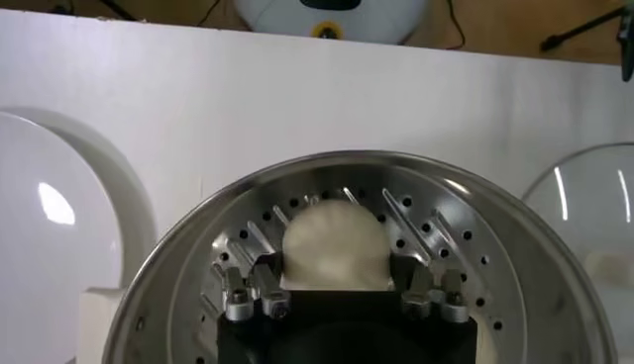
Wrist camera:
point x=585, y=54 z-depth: 109 cm
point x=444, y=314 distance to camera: 15 cm
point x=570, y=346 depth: 21 cm
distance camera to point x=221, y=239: 24 cm
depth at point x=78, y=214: 38 cm
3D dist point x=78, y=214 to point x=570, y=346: 49 cm
